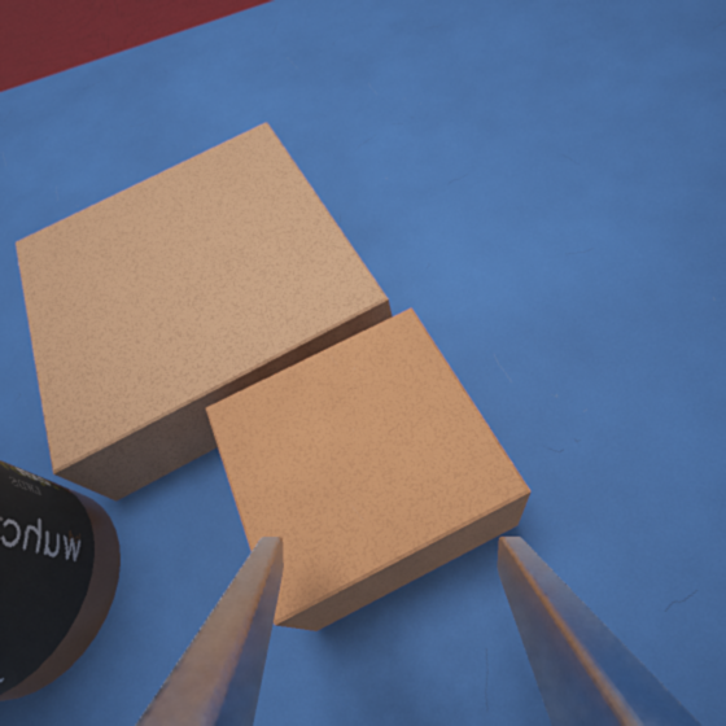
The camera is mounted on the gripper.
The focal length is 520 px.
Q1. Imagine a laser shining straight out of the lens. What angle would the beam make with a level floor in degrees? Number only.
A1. 59

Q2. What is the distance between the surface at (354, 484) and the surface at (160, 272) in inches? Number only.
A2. 4.6

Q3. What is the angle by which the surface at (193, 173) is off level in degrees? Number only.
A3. 0

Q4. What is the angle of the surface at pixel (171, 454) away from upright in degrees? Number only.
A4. 0

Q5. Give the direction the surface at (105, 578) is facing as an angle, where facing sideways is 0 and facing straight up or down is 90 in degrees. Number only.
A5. 0

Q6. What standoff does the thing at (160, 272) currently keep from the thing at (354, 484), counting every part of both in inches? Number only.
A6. 0.3

